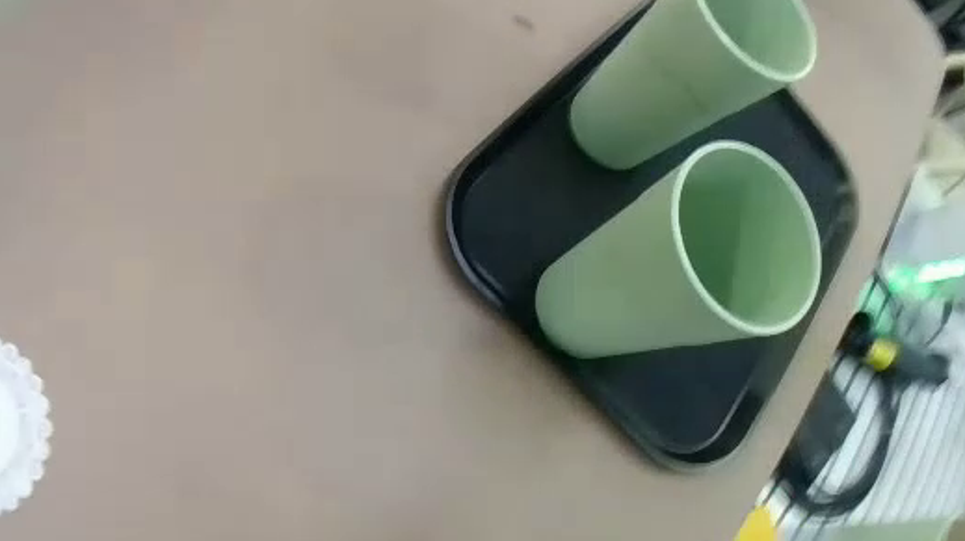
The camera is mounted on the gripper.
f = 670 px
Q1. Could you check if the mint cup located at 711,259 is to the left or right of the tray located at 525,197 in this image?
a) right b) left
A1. a

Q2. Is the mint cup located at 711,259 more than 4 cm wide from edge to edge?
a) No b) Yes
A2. b

